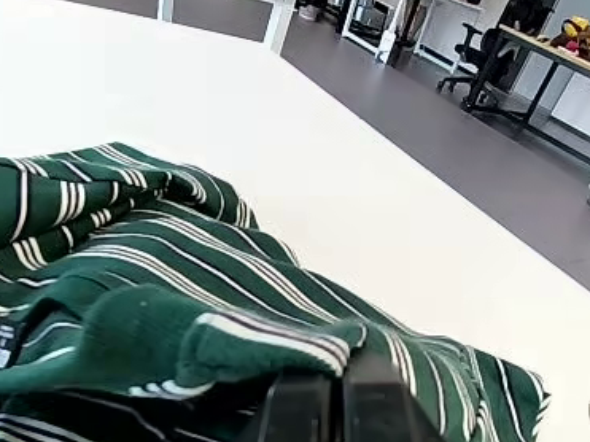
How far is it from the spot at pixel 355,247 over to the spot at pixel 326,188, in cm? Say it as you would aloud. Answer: Eight centimetres.
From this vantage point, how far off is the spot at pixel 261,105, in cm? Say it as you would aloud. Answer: Fifty-one centimetres.
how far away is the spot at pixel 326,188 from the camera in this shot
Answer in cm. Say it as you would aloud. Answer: Forty centimetres.
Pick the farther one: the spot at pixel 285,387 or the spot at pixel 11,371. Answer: The spot at pixel 11,371.
